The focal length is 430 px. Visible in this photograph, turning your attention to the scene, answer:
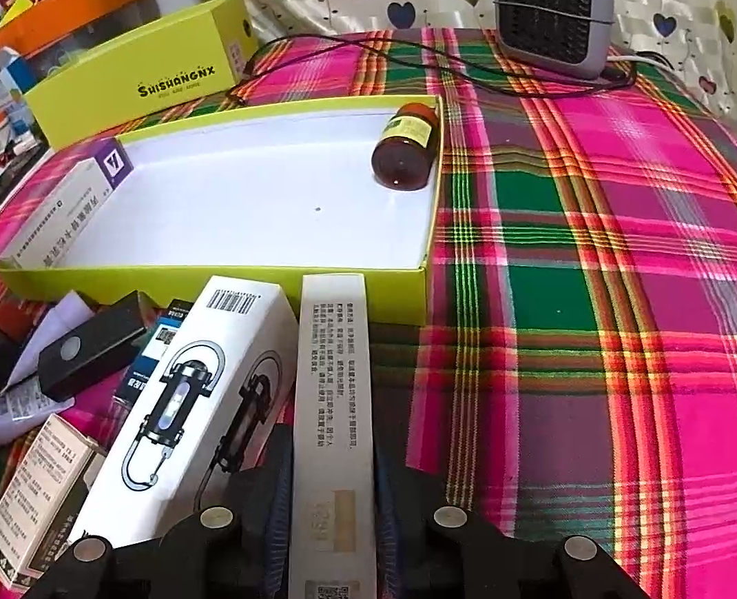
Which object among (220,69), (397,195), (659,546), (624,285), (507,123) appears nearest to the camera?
(659,546)

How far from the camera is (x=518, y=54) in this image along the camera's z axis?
35.6cm

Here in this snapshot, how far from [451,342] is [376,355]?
0.101 feet

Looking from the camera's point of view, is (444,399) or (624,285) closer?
(444,399)

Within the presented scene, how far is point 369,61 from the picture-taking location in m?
0.398

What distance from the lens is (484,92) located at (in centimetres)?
31.6

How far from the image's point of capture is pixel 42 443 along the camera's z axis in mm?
122

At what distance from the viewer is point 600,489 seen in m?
0.121

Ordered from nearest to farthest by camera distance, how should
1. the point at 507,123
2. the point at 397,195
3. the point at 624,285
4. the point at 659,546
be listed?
the point at 659,546
the point at 624,285
the point at 397,195
the point at 507,123

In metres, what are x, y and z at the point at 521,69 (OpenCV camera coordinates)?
(0.152, -0.224, 0.352)

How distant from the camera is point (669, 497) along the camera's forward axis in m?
0.113

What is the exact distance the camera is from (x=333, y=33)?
1.643 feet

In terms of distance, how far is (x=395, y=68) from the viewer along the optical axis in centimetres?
37.3

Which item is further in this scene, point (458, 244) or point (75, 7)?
point (75, 7)

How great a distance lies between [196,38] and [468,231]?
354mm

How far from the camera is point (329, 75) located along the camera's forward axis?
0.378 meters

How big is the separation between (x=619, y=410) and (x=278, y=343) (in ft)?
0.426

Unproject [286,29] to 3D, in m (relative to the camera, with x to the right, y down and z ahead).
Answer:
(-0.112, -0.401, 0.530)

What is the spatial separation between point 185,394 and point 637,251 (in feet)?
0.698

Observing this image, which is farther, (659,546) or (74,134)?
(74,134)

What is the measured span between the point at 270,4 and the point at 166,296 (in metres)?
0.537

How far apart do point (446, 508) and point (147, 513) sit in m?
0.079

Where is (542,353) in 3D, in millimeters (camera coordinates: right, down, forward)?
(70, 21, 159)
